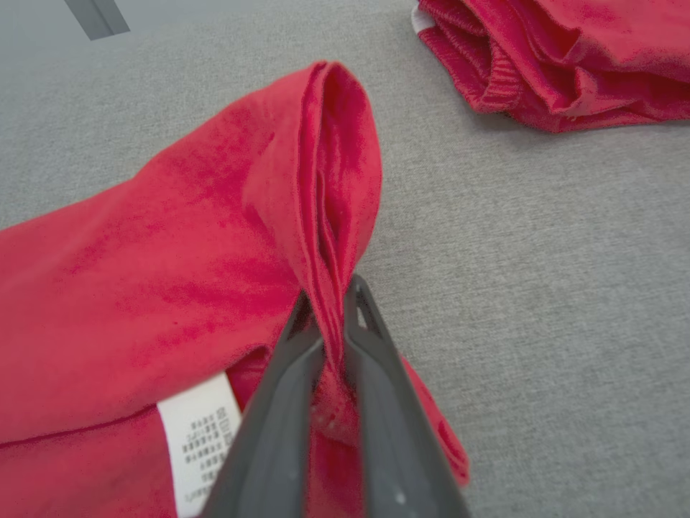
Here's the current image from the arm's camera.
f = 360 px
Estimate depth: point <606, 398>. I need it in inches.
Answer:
Somewhere near 4.9 in.
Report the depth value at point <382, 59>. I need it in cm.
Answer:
Looks like 22.1 cm.
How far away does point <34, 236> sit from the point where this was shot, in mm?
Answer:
I'd estimate 152 mm.
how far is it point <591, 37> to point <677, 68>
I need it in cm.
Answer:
5.4 cm or so.
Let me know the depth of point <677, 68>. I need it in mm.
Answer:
Close to 156 mm.
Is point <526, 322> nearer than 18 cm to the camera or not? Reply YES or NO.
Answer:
YES
